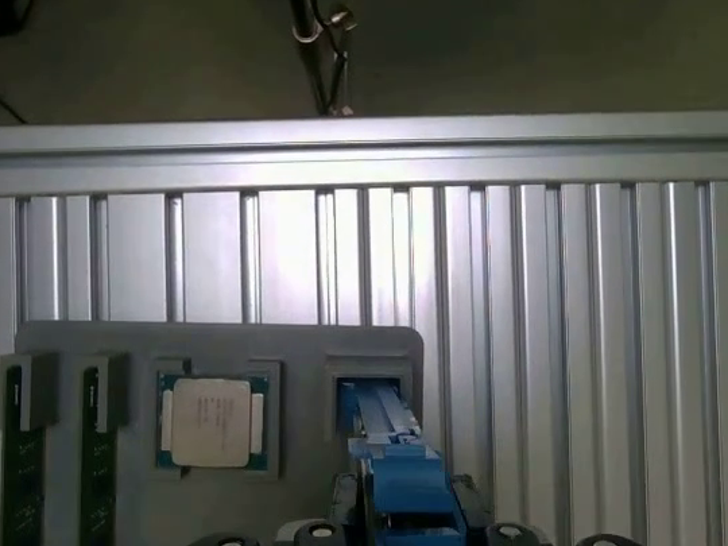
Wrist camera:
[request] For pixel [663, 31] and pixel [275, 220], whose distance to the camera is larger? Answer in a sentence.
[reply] The farther one is pixel [663, 31].
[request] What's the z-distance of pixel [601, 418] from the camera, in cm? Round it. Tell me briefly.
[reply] 27 cm, roughly.
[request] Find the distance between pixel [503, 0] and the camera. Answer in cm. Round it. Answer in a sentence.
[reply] It's 112 cm away.
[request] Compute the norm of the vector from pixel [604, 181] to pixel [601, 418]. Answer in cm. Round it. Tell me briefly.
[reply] ~12 cm
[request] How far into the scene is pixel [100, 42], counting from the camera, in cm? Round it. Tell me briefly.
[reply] Looks like 111 cm.
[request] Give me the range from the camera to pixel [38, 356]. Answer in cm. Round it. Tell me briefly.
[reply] Estimated at 25 cm.
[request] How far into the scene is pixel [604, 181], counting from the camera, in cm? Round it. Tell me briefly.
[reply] Roughly 28 cm from the viewpoint.
